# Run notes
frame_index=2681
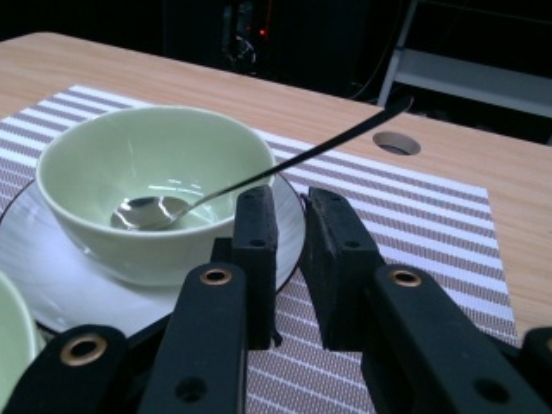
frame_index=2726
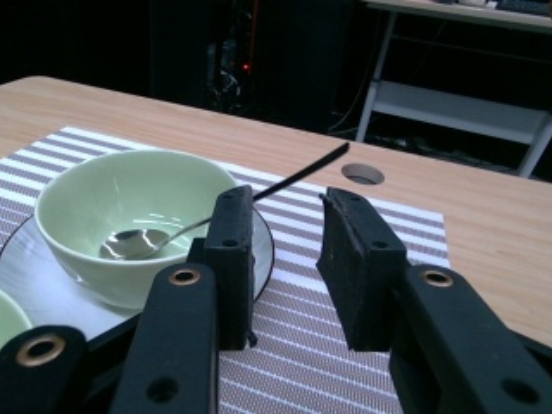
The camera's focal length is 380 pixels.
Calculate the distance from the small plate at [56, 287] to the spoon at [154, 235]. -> Roughly 2.8 in in a straight line.
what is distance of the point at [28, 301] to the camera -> Roughly 8.7 in from the viewpoint.
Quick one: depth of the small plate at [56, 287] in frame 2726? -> The small plate at [56, 287] in frame 2726 sits about 9.5 in away.
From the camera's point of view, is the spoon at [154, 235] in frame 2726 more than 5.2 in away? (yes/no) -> yes
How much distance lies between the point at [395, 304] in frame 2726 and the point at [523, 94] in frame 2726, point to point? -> Close to 78.9 in.
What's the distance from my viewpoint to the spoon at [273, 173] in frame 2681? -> That's 7.6 in.
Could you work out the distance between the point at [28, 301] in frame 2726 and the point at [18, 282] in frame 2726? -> Best guess: 0.6 in.
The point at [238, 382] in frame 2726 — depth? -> Close to 8.4 in.
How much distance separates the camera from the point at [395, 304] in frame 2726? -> Roughly 3.0 in.
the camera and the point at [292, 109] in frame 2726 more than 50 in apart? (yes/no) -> yes
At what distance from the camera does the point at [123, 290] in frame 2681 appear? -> Maybe 8.1 in.
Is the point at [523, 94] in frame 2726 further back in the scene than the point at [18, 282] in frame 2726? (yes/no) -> yes
